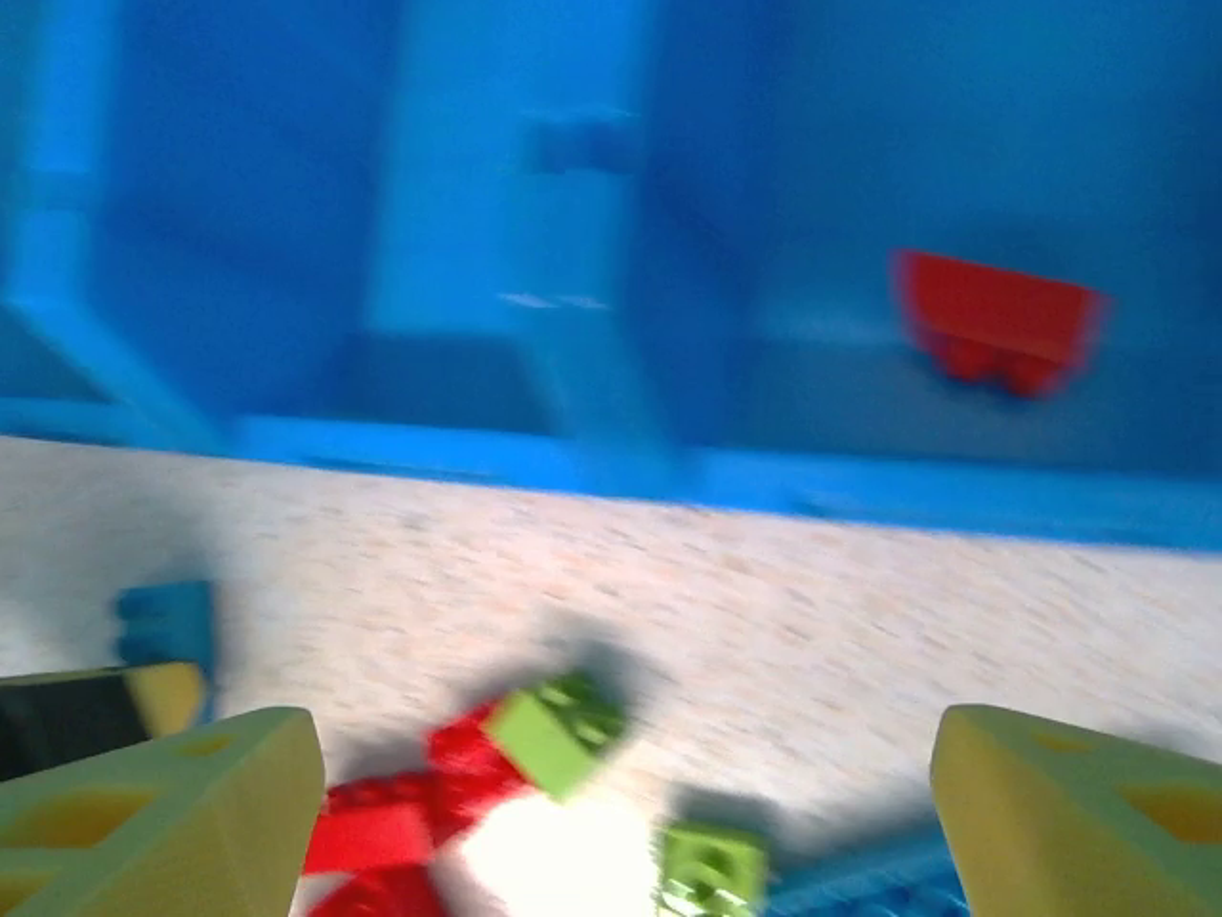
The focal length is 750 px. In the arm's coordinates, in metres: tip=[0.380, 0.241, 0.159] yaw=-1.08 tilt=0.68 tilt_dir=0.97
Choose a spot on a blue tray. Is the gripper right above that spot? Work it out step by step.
Blue tray: pixel (520, 243)
Where the gripper would land: (791, 637)
Offset right in the image ≈ -0.032 m
Offset up in the image ≈ 0.084 m
Image right, in the arm's axes = (cos(yaw), sin(yaw)) = (cos(-1.08), sin(-1.08)) = (0.471, -0.882)
Image up, in the arm's axes = (-sin(yaw), cos(yaw)) = (0.882, 0.471)
Move = offset right · image right + offset up · image up = -0.032 · (0.471, -0.882) + 0.084 · (0.882, 0.471) = (0.059, 0.068) m
Target = tip + move = (0.380, 0.241) + (0.059, 0.068) = (0.439, 0.309) m
Length of the move = √(0.059² + 0.068²) = 0.090 m
Lined up (within 0.02 m)? 0.090 ≥ 0.02, so no
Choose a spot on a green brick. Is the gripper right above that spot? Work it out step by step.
Green brick: pixel (554, 726)
Where the gripper would land: (791, 637)
Offset right in the image ≈ -0.065 m
Offset up in the image ≈ -0.024 m
Image right, in the arm's axes = (cos(yaw), sin(yaw)) = (cos(-1.08), sin(-1.08)) = (0.471, -0.882)
Image up, in the arm's axes = (-sin(yaw), cos(yaw)) = (0.882, 0.471)
Move = offset right · image right + offset up · image up = -0.065 · (0.471, -0.882) + (-0.024) · (0.882, 0.471) = (-0.052, 0.046) m
Target = tip + move = (0.380, 0.241) + (-0.052, 0.046) = (0.328, 0.287) m
Length of the move = √((-0.052)² + 0.046²) = 0.069 m
Lined up (within 0.02 m)? 0.069 ≥ 0.02, so no
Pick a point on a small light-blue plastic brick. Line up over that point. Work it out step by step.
Small light-blue plastic brick: pixel (905, 877)
Where the gripper would land: (791, 637)
Offset right in the image ≈ 0.029 m
Offset up in the image ≈ -0.062 m
Image right, in the arm's axes = (cos(yaw), sin(yaw)) = (cos(-1.08), sin(-1.08)) = (0.471, -0.882)
Image up, in the arm's axes = (-sin(yaw), cos(yaw)) = (0.882, 0.471)
Move = offset right · image right + offset up · image up = 0.029 · (0.471, -0.882) + (-0.062) · (0.882, 0.471) = (-0.041, -0.055) m
Target = tip + move = (0.380, 0.241) + (-0.041, -0.055) = (0.339, 0.186) m
Length of the move = √((-0.041)² + (-0.055)²) = 0.069 m
Lined up before moving (within 0.02 m)? 0.069 ≥ 0.02, so no
